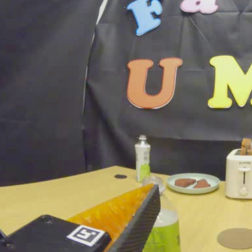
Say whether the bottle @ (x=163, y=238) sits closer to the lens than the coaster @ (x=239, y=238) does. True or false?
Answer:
True
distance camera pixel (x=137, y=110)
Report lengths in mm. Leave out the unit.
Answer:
1081
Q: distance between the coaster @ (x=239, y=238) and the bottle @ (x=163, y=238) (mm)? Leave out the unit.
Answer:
229
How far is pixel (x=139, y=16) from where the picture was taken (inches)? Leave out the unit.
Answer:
45.1
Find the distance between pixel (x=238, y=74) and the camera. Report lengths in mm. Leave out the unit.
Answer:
832
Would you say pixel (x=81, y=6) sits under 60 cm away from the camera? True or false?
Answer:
False
